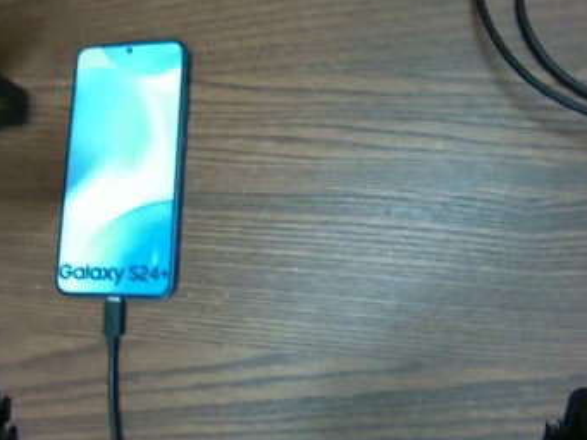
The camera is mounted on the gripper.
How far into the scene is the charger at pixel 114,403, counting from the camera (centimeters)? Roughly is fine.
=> 32 cm
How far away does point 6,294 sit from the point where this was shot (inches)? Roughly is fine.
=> 14 in
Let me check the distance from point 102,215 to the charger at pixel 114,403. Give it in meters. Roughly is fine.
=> 0.11 m
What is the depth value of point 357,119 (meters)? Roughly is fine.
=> 0.32 m
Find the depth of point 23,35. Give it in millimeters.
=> 373 mm
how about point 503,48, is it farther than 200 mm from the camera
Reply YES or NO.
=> YES
